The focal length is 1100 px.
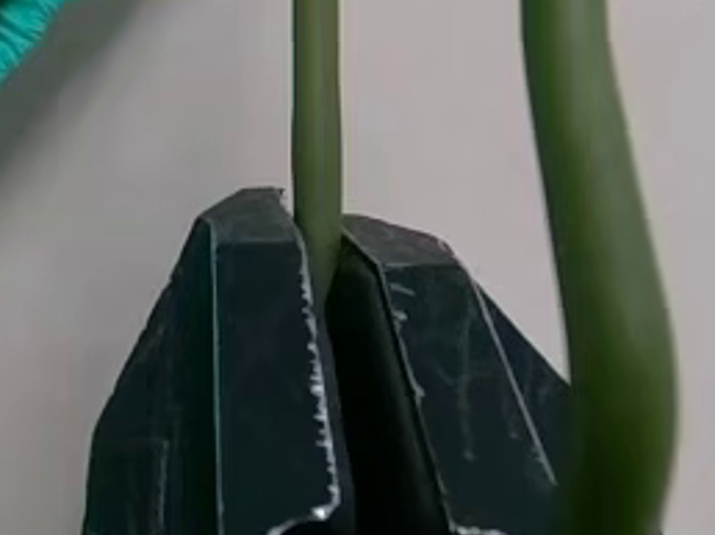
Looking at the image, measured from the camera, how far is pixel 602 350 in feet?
0.18

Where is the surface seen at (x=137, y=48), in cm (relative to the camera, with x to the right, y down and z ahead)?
(-3.3, -3.3, 16.2)

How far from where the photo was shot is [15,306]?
6.11 inches

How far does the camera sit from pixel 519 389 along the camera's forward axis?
0.07m

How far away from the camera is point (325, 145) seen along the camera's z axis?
8.7 cm

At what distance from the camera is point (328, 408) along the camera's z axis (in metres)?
0.07

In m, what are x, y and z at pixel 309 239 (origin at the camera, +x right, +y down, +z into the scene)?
(-0.004, -0.002, 0.083)

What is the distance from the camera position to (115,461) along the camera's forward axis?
2.58 inches

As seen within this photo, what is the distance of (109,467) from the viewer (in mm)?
65

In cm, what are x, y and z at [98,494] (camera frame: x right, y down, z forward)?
(-1.5, 1.3, 6.4)

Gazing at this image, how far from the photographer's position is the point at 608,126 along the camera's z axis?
0.06 meters

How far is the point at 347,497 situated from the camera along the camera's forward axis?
0.202 feet
